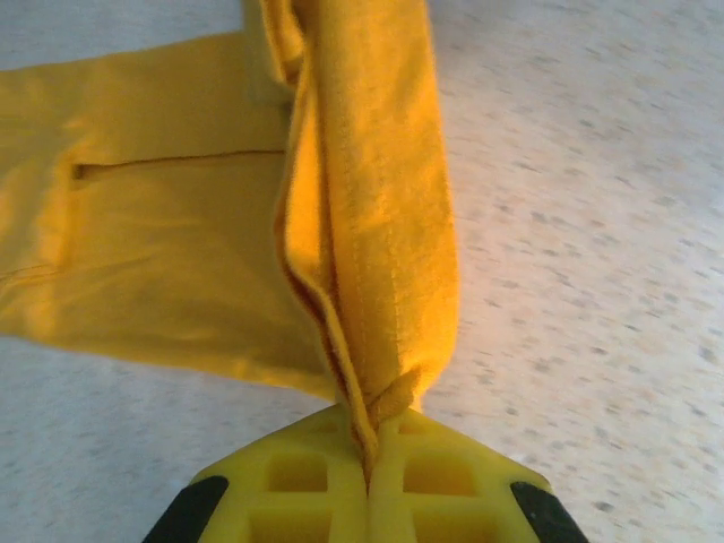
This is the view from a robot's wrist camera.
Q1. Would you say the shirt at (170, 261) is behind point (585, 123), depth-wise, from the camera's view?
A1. Yes

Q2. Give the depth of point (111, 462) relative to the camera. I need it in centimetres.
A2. Around 27.6 cm

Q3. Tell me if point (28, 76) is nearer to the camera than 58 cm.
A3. Yes

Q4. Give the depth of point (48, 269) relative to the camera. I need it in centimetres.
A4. Around 31.2 cm

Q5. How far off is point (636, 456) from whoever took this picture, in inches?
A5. Around 6.9 in

